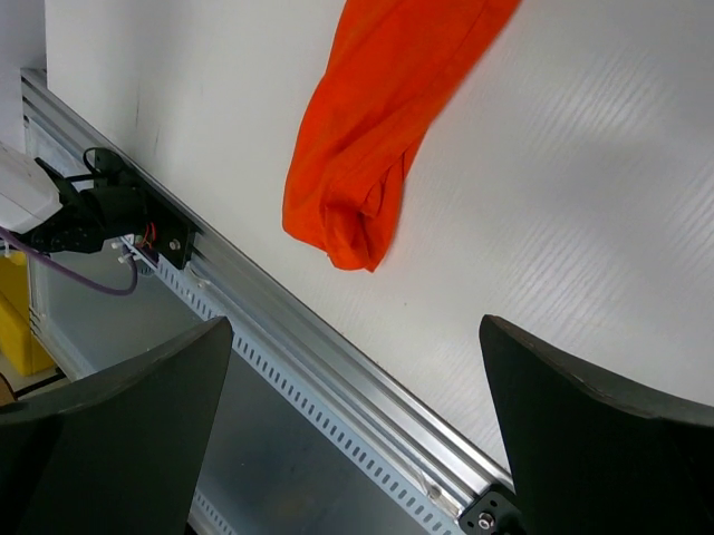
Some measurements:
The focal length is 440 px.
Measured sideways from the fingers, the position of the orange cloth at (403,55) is 3.2 cm right.
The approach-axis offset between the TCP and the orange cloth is 21.9 cm.
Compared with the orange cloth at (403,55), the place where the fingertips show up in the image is lower.
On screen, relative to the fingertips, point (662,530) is lower.
